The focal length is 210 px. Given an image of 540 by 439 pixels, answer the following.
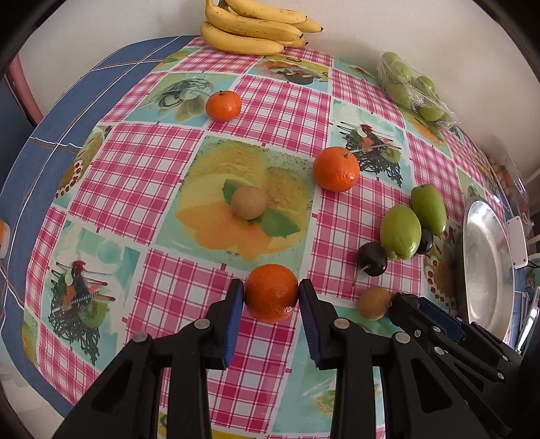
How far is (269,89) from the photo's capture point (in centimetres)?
21.9

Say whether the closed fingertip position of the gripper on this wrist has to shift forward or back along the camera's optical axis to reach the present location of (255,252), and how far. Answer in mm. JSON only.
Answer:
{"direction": "forward", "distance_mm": 22}

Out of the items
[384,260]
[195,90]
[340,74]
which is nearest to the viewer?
[384,260]

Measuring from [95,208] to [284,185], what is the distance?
18.2 centimetres

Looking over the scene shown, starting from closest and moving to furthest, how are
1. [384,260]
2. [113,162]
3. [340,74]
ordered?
1. [384,260]
2. [113,162]
3. [340,74]

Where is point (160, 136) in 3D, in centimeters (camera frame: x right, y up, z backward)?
(-11.2, 9.8, -17.7)

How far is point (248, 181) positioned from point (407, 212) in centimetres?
13.9

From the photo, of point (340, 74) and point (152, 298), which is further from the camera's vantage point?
point (340, 74)

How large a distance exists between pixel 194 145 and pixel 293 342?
0.627 feet

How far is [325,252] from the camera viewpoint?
0.160 m

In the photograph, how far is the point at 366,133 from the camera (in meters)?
0.215

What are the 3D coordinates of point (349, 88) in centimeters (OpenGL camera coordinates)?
(12.5, 22.2, -24.8)

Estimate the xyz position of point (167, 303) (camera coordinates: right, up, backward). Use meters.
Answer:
(-0.073, -0.052, -0.131)

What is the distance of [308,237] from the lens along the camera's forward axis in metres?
0.162

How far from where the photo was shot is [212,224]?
0.510 feet

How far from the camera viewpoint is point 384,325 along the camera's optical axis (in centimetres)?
14.4

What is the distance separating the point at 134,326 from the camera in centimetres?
12.0

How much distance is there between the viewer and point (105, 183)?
0.154 meters

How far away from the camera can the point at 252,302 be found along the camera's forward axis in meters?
0.116

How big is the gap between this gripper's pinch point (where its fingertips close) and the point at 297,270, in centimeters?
3.1

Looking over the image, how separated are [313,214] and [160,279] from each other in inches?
5.16

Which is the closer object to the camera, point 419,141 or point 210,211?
point 210,211

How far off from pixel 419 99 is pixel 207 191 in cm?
36.4

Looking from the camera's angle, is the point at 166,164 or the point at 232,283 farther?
the point at 166,164

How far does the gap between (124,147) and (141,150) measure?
0.092 ft

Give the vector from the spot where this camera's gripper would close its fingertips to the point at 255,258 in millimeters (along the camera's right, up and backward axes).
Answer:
(-9, 15, -21)

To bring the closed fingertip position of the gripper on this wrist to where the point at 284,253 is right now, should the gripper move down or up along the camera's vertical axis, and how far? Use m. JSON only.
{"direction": "up", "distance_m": 0.019}
